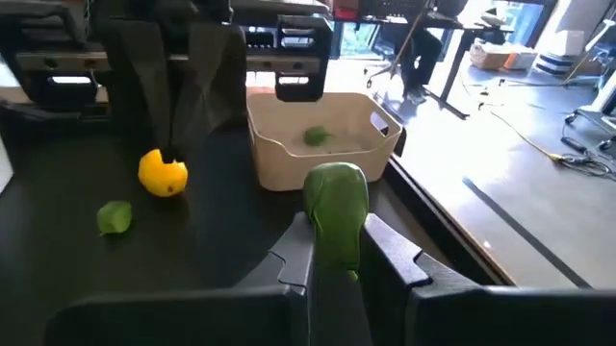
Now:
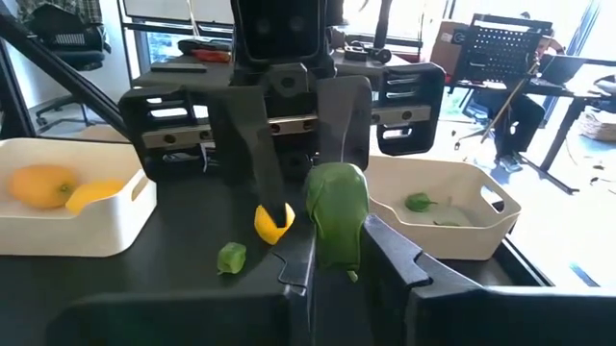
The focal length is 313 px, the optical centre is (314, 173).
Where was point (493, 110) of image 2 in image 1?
[397, 45]
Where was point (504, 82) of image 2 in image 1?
[405, 16]
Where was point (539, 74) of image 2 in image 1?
[435, 7]
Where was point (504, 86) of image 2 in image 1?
[405, 21]
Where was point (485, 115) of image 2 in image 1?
[392, 51]
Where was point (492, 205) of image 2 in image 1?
[380, 130]
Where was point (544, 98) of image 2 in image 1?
[442, 31]
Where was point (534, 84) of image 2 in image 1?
[431, 17]
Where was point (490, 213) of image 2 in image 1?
[378, 138]
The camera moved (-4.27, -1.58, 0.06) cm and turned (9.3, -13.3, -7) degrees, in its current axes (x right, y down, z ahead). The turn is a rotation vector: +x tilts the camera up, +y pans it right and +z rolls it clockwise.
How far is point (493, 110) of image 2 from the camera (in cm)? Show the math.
Same point in image 1: (397, 45)
Lens distortion: small
Without the rotation = (397, 45) rotated by (-9.3, 13.3, 7) degrees = (488, 108)
Parallax in x = 488 − 493 = -5 px, too small to triangulate
Estimated depth ≈ 250.3 cm
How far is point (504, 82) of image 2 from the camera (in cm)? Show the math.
Same point in image 1: (405, 16)
Lens distortion: small
Without the rotation = (405, 16) rotated by (-9.3, 13.3, 7) degrees = (499, 79)
Parallax in x = 499 − 504 = -5 px, too small to triangulate
Estimated depth ≈ 199.2 cm
